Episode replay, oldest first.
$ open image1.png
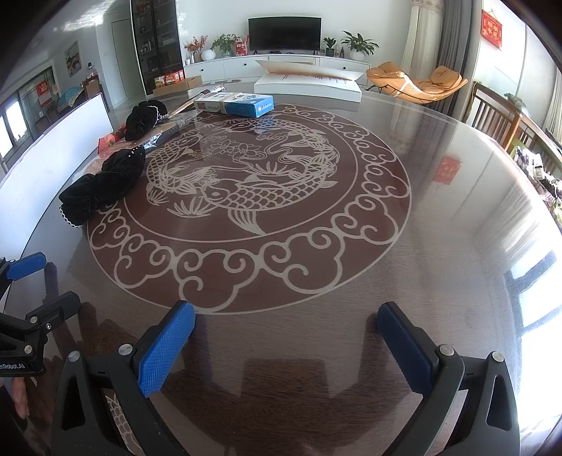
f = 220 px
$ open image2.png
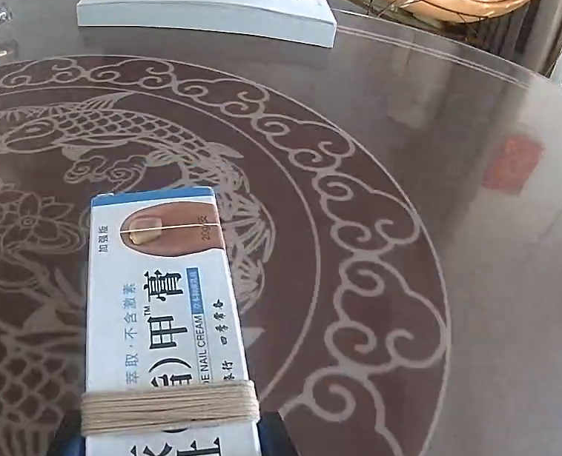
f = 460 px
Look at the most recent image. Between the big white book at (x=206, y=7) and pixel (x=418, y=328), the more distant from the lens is the big white book at (x=206, y=7).
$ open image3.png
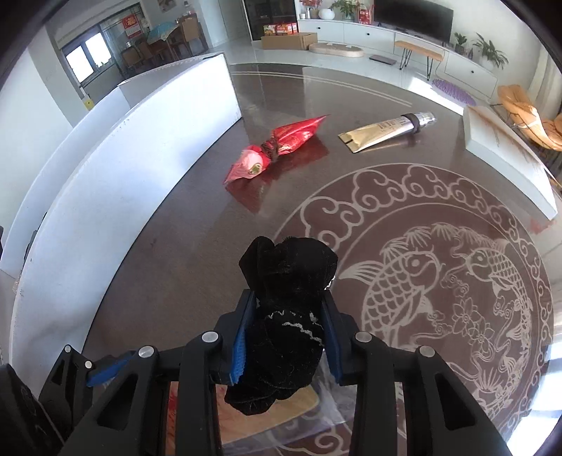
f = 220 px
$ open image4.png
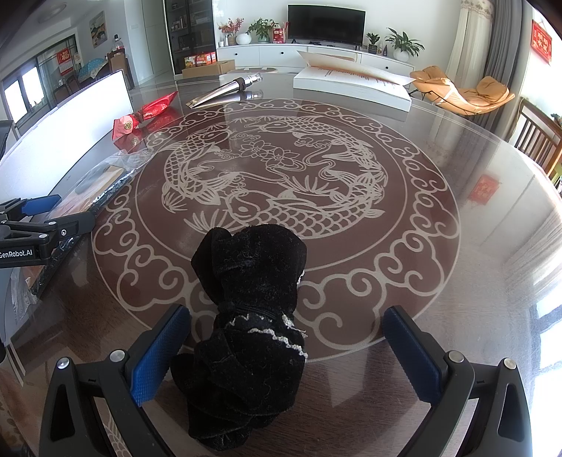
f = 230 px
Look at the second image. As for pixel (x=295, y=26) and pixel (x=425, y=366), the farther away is pixel (x=295, y=26).
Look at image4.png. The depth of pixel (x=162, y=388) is 3.3 inches.
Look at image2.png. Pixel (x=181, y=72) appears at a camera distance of 10.9 inches.
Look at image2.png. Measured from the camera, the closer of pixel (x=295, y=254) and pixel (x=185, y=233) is pixel (x=185, y=233).
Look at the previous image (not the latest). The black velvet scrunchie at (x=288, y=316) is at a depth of 3.8 inches.
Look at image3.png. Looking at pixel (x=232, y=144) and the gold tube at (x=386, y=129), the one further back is pixel (x=232, y=144).
